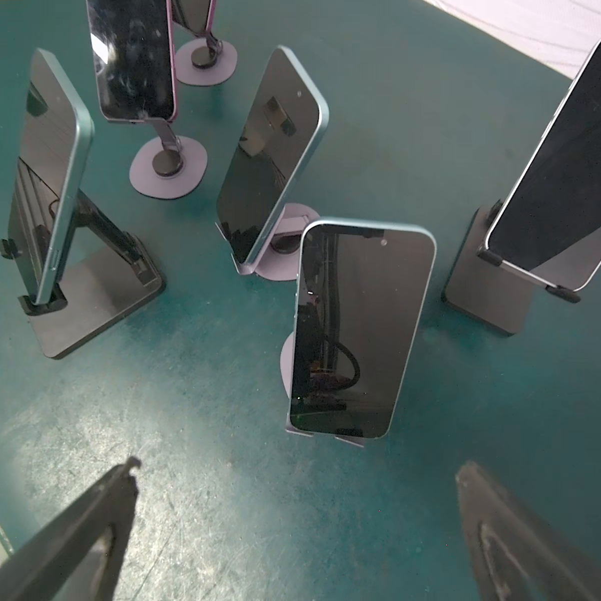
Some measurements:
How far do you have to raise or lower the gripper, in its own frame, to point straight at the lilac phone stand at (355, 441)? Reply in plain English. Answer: For the arm to point straight at the lilac phone stand at (355, 441), its up/down shift in the end effector's frame is 0.108 metres down.
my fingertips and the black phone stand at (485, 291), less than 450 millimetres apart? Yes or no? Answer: yes
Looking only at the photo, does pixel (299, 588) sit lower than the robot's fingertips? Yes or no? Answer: Yes.
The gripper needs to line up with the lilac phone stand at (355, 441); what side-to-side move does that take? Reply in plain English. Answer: For the fingers to line up with the lilac phone stand at (355, 441), the hand should shift 0.042 metres right.
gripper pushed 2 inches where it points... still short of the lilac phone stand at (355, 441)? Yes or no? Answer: yes
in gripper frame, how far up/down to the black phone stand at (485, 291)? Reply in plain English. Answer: For the arm to point straight at the black phone stand at (485, 291), its up/down shift in the gripper's frame is 0.054 metres down.
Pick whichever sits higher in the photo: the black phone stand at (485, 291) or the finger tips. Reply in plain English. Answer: The black phone stand at (485, 291) is higher in the photo.
